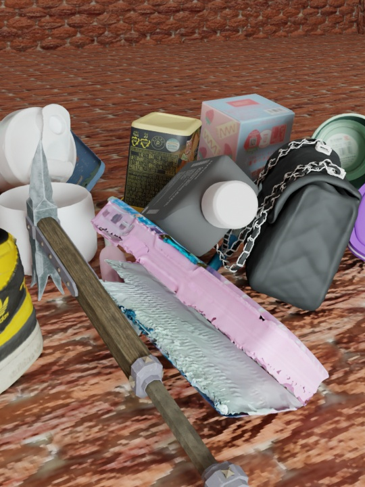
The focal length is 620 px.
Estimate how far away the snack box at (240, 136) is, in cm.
79.4
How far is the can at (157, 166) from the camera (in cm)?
73.0
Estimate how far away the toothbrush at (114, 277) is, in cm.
57.5
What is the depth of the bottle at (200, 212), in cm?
53.9
